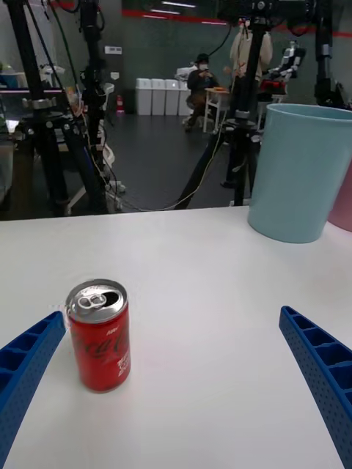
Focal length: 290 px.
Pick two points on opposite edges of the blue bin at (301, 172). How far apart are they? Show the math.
Physical span ≈ 27.2 cm
Opposite edges: (289, 243), (314, 105)
Span in pixels = sqrt((314 - 289)^2 + (243 - 105)^2) = 140 px
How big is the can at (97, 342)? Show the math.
Physical span ≈ 11.0 cm
Opposite edges: (95, 279), (100, 392)
Span in pixels = sqrt((100 - 95)^2 + (392 - 279)^2) = 113 px
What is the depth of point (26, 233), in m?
0.515
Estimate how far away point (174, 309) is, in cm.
38.0
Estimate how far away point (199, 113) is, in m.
5.326
